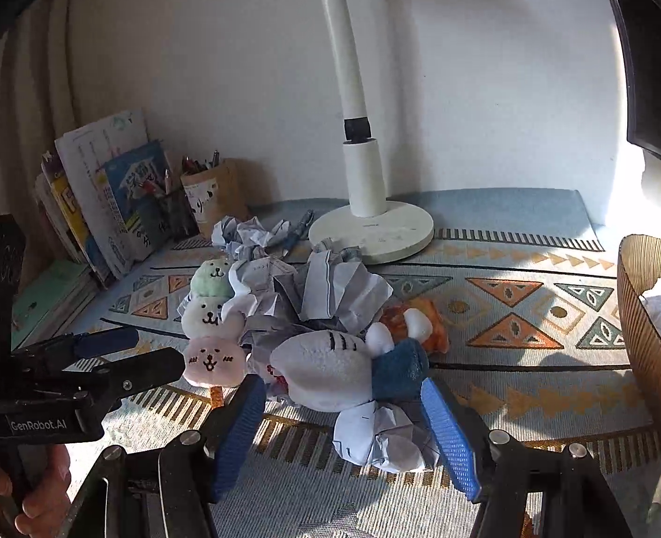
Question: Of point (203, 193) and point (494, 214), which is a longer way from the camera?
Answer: Point (203, 193).

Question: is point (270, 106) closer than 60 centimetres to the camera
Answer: Yes.

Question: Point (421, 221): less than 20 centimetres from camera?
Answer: No.

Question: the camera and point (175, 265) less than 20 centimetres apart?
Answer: No.

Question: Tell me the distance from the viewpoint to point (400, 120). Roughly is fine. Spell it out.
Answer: Thirty-six centimetres.

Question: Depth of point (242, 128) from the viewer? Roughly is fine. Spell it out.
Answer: Forty-three centimetres.

